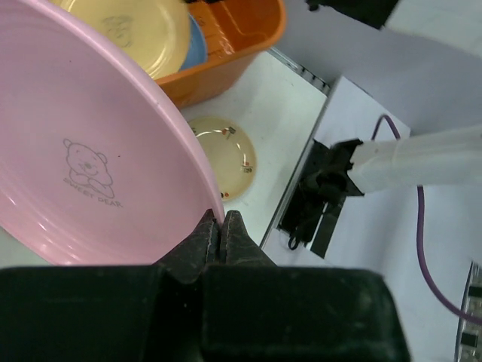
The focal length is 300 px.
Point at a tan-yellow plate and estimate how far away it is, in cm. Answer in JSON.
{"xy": [228, 147], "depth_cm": 53.1}
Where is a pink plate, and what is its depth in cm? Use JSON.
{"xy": [108, 181], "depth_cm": 17.8}
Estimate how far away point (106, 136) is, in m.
0.154
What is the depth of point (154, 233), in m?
0.189
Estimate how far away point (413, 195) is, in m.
0.676
